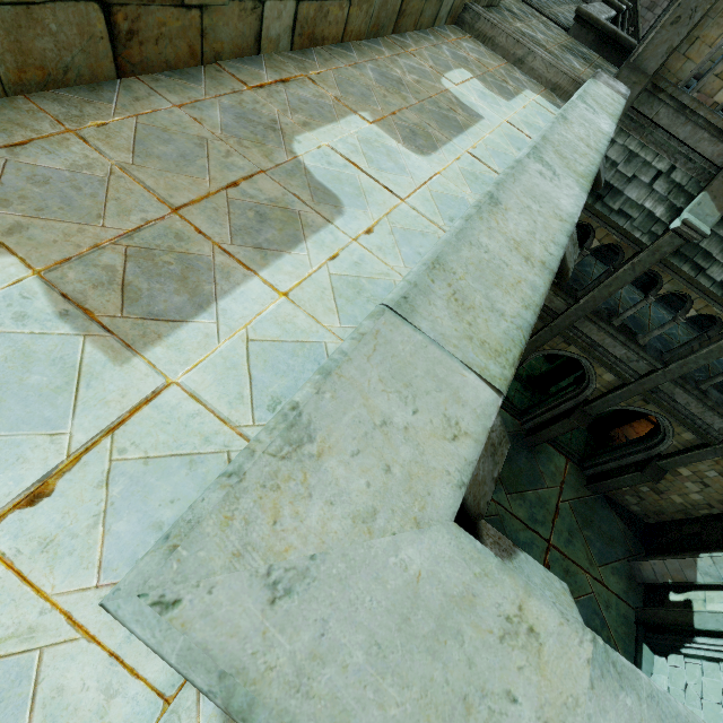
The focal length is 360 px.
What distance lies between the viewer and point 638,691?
1.35m

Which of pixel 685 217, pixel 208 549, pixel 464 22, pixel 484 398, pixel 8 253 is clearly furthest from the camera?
pixel 685 217

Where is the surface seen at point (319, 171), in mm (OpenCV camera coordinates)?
(-396, -1778, 3377)

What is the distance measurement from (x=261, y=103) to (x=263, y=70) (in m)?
0.67

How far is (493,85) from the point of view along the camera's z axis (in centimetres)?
657

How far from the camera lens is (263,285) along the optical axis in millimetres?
2494

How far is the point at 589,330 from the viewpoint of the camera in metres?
11.5

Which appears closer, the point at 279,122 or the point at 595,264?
the point at 279,122

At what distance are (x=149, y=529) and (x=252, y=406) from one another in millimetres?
723

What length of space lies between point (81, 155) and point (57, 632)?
9.29ft

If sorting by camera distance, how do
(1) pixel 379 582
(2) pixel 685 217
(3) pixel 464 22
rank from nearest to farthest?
(1) pixel 379 582 → (3) pixel 464 22 → (2) pixel 685 217

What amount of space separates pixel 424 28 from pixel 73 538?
30.0 feet

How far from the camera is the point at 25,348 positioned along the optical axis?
1769 mm

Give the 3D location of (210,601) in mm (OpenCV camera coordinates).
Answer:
(-444, 706, 1063)

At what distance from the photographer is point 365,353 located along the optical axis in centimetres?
172

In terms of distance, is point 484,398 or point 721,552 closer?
point 484,398

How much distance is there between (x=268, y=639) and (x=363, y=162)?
153 inches

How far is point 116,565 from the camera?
58.7 inches

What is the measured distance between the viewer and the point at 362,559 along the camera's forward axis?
126 centimetres

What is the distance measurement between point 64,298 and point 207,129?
206 cm

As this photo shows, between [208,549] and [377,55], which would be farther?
[377,55]

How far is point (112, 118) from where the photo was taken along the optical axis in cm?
281

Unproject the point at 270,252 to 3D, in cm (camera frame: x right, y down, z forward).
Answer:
(-67, -80, 265)
